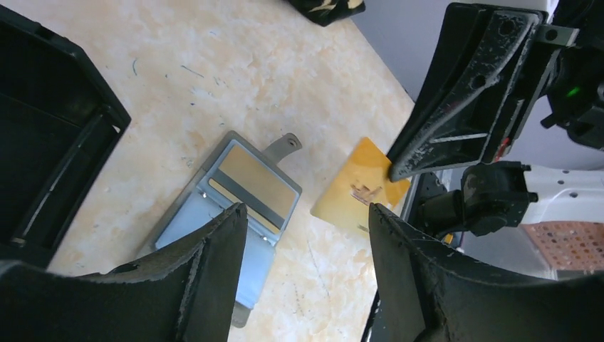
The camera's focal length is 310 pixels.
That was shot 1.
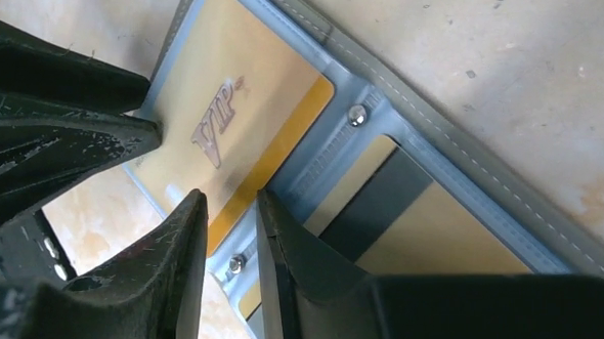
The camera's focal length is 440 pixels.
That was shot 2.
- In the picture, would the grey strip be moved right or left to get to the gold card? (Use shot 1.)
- Right.
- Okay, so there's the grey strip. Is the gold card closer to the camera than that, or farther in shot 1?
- Closer.
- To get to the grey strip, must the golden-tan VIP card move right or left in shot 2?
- Right.
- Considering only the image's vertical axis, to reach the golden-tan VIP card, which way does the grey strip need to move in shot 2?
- Up.
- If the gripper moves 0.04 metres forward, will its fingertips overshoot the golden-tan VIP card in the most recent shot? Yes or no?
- Yes.
